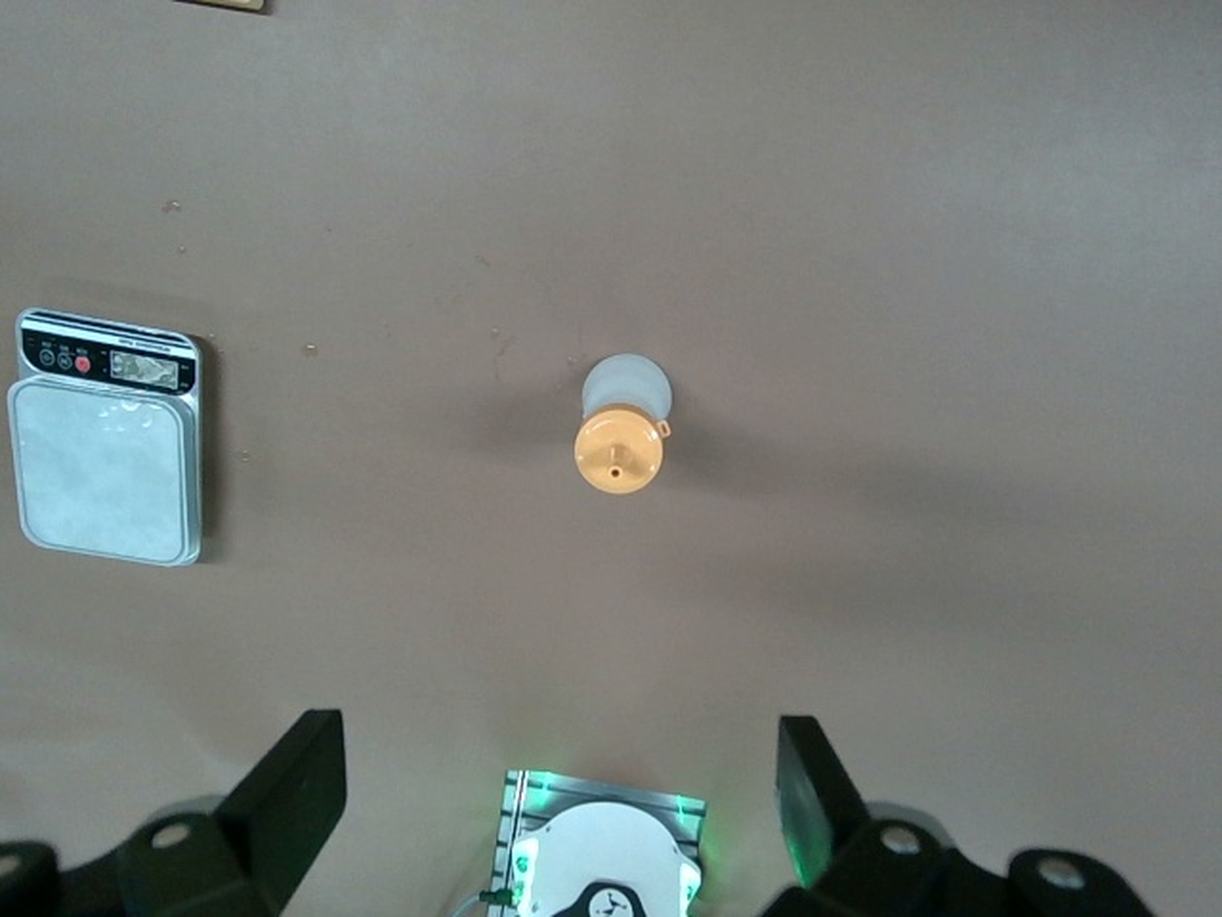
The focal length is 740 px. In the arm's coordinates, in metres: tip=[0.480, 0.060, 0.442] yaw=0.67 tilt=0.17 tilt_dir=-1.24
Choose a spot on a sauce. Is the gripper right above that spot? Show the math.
Sauce: pixel (623, 432)
Going straight down, the gripper lands at: (620, 430)
Offset right in the picture ≈ 0.002 m
Offset up in the picture ≈ 0.000 m
Picture right, in the arm's axes = (cos(yaw), sin(yaw)) = (cos(0.67), sin(0.67)) = (0.784, 0.621)
Picture up, in the arm's axes = (-sin(yaw), cos(yaw)) = (-0.621, 0.784)
Move = offset right · picture right + offset up · picture up = 0.002 · (0.784, 0.621) + 0.000 · (-0.621, 0.784) = (0.002, 0.001) m
Goal = tip + move = (0.480, 0.060) + (0.002, 0.001) = (0.482, 0.061) m
Distance to move = √(0.002² + 0.001²) = 0.002 m
Lined up (within 0.02 m)? 0.002 < 0.02, so yes
